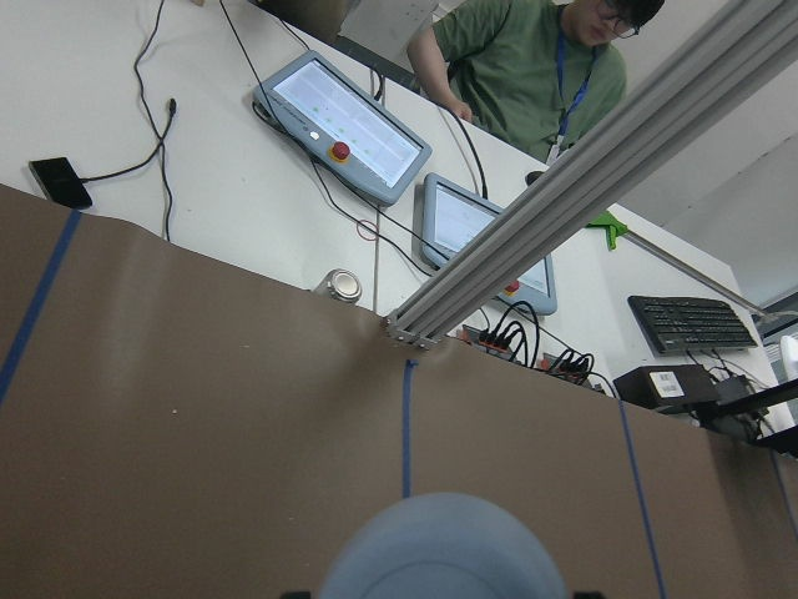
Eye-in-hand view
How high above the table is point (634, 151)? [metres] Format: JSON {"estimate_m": 0.369}
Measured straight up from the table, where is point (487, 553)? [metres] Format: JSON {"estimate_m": 0.406}
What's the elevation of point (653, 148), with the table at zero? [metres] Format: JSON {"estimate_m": 0.380}
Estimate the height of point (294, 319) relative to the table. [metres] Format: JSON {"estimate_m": 0.000}
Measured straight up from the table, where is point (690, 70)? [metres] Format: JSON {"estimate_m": 0.439}
